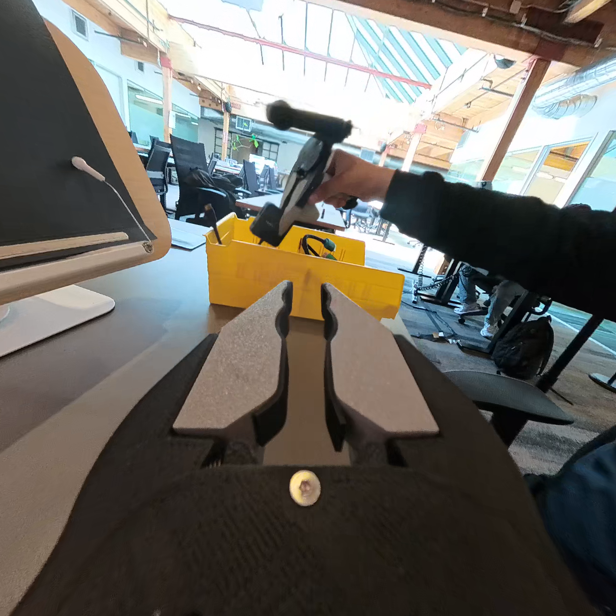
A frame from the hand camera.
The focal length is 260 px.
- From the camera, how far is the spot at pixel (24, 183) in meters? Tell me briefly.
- 0.20 metres or so.
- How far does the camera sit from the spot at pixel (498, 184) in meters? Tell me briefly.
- Looks like 4.85 metres.
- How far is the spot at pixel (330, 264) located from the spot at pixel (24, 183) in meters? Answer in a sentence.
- It comes to 0.30 metres.
